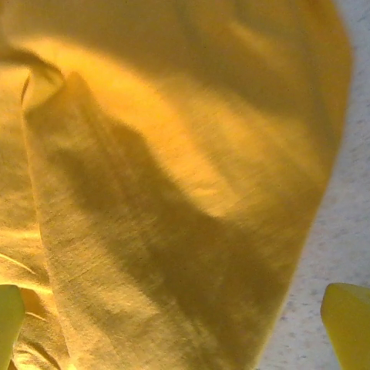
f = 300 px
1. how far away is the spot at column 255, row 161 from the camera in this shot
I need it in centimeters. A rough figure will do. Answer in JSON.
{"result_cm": 15}
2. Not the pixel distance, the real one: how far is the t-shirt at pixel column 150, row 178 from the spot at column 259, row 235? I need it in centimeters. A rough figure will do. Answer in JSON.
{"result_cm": 6}
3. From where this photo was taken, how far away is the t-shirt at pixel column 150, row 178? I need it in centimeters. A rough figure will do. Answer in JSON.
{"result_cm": 14}
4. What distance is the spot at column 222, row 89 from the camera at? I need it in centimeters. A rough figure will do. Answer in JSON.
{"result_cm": 14}
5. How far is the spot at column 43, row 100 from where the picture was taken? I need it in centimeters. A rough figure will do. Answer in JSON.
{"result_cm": 13}
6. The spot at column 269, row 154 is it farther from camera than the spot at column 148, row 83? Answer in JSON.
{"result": true}
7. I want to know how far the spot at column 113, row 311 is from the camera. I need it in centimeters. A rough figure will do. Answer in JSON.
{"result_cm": 13}
